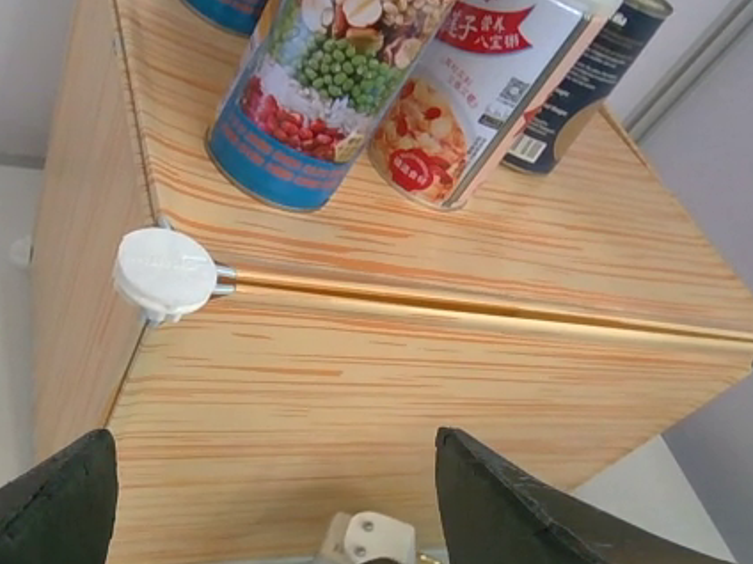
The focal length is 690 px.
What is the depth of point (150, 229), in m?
0.25
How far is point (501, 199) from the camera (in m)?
0.40
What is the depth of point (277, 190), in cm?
29.3
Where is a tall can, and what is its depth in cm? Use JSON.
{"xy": [359, 2], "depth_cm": 23.8}
